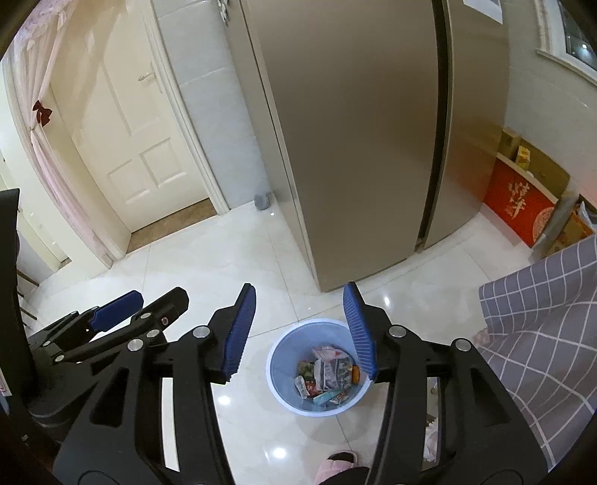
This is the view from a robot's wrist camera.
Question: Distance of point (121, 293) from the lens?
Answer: 41.0 inches

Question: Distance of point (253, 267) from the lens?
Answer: 39.8 inches

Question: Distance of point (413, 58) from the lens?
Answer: 13.7 inches

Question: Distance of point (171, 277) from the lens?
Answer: 41.4 inches

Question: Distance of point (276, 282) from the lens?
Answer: 36.6 inches

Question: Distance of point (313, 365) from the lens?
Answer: 23.3 inches

